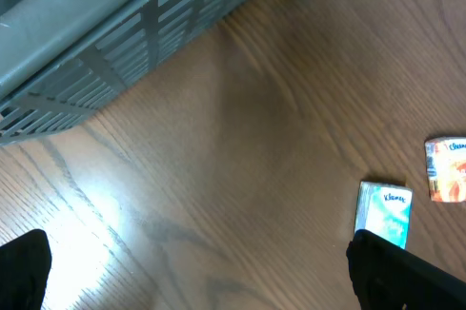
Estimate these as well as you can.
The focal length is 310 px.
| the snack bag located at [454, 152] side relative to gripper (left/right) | right |
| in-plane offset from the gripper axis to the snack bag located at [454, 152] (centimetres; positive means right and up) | 29.8, -9.7 |
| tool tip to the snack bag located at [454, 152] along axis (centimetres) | 24.2 |
